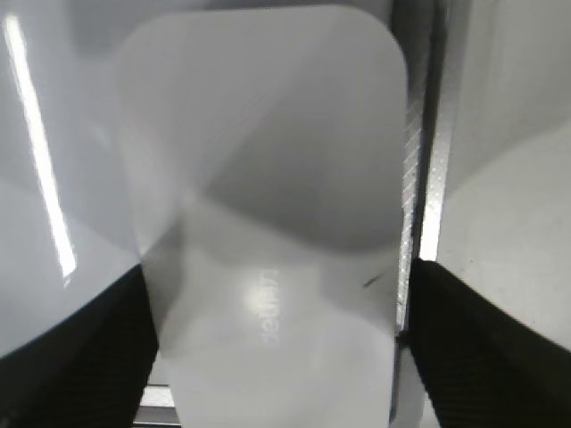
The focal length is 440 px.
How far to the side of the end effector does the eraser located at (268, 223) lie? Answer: Left 4 mm
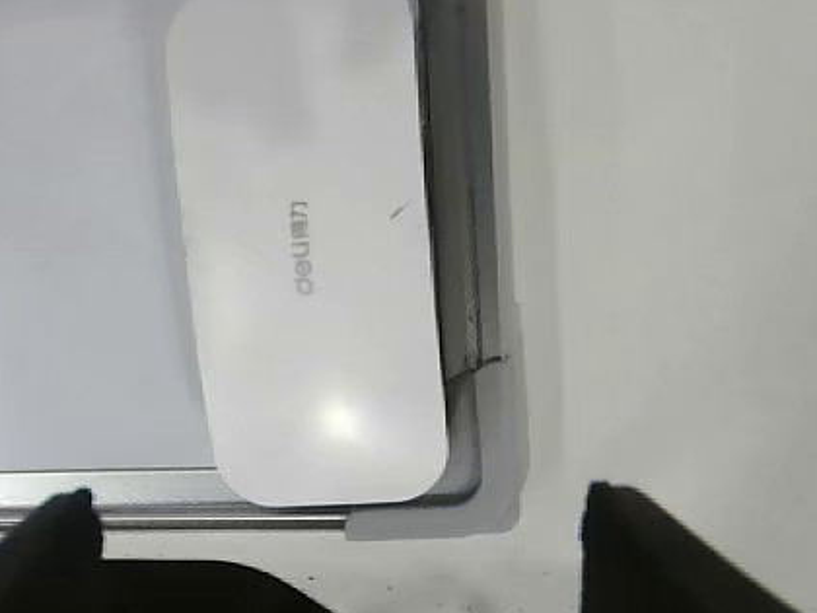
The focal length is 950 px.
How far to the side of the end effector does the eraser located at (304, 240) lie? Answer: Left 5 mm
